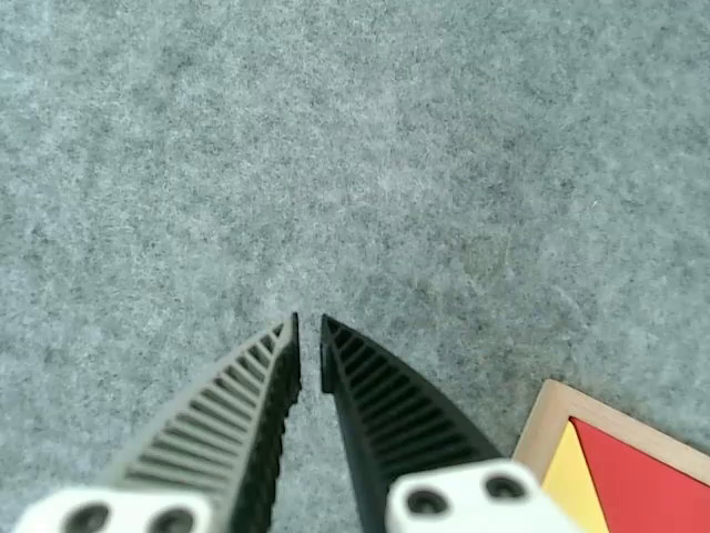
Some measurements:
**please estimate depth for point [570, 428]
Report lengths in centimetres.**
18.1

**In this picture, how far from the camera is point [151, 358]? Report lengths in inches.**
6.6

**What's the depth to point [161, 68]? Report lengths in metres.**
0.180

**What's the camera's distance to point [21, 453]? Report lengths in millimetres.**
162

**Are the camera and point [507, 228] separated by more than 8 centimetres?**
Yes.

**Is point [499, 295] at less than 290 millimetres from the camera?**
Yes.

